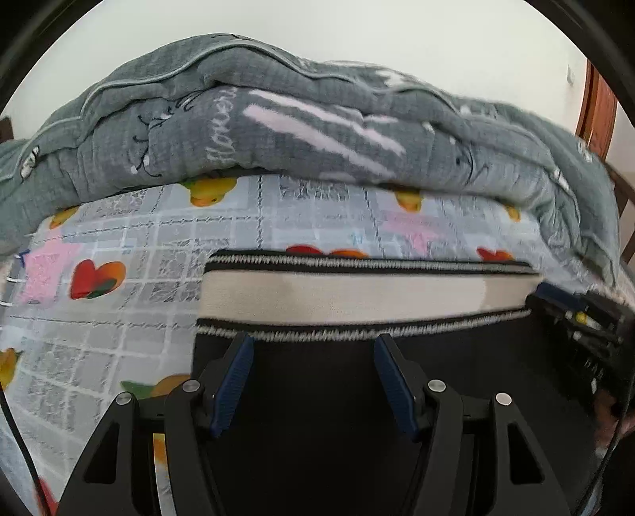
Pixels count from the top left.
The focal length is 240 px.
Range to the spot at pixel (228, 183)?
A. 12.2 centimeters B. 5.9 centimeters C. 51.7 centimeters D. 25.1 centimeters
D
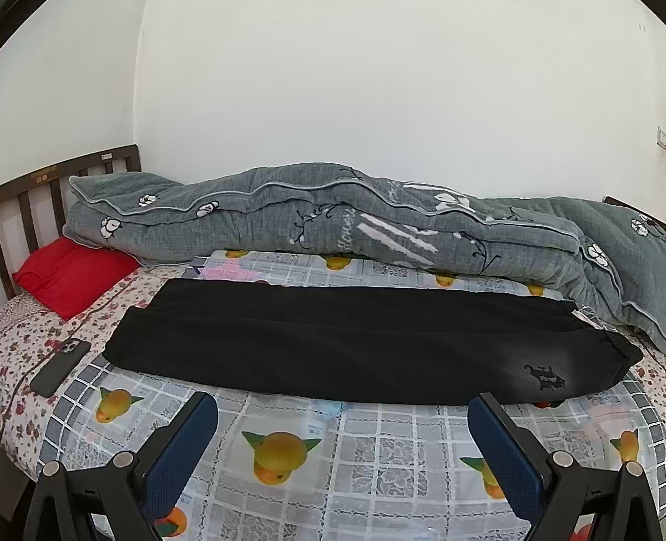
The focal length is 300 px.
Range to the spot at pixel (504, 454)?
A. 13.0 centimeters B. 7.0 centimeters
B
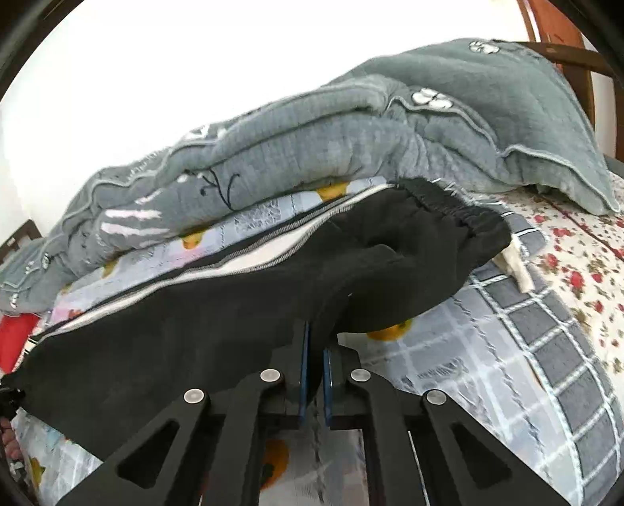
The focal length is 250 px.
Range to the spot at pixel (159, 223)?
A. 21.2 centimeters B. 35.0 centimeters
B
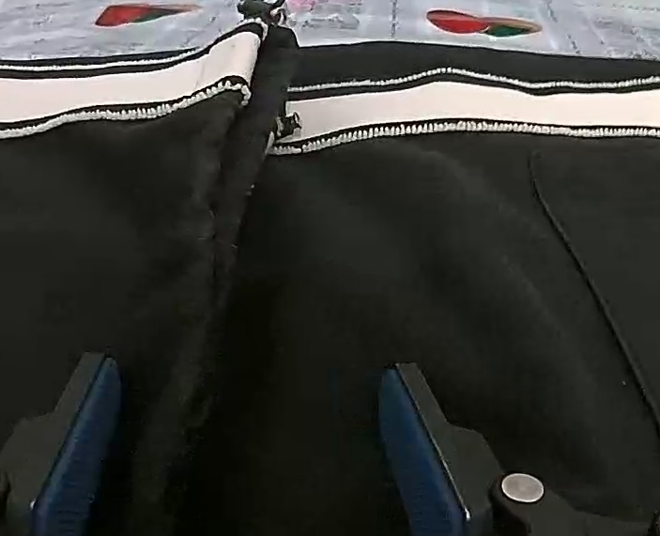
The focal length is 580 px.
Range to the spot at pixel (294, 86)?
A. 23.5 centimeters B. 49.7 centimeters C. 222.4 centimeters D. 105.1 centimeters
A
